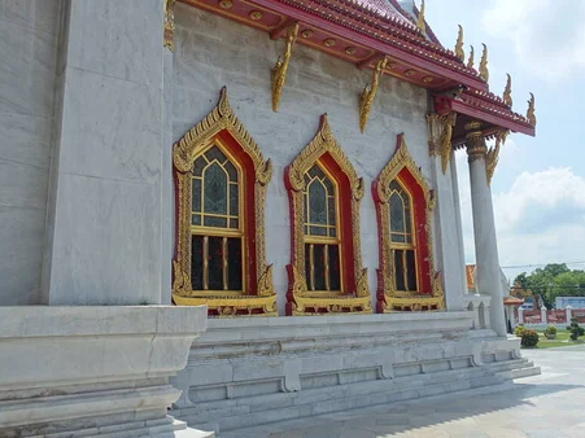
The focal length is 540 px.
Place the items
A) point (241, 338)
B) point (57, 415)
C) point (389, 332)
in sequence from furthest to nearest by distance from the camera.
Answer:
point (389, 332)
point (241, 338)
point (57, 415)

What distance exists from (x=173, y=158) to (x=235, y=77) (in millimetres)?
1644

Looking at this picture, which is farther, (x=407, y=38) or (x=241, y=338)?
(x=407, y=38)

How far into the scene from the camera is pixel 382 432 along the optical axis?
6.05 m

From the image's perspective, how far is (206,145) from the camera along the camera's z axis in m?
7.18

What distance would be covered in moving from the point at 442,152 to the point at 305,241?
3.68 meters

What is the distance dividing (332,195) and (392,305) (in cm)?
200

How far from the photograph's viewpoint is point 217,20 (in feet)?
24.6

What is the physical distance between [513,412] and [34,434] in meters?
6.30

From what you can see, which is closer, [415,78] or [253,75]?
[253,75]

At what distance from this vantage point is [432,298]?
9.22 meters

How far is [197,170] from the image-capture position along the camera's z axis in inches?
281

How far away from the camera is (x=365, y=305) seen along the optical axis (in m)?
8.21

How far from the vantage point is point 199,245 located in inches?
276

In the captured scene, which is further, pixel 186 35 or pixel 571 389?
pixel 571 389

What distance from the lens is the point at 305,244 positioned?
8061 millimetres

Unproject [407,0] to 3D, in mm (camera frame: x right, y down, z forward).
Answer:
(2707, -5121, 12606)

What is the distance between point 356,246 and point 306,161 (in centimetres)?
154

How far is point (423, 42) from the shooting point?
911 cm

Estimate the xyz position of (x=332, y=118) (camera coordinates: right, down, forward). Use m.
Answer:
(0.64, -1.60, 8.61)

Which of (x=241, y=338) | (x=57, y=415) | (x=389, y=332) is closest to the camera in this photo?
(x=57, y=415)

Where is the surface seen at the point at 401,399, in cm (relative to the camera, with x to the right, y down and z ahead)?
(161, 268, 796)

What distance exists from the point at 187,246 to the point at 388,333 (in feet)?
11.8
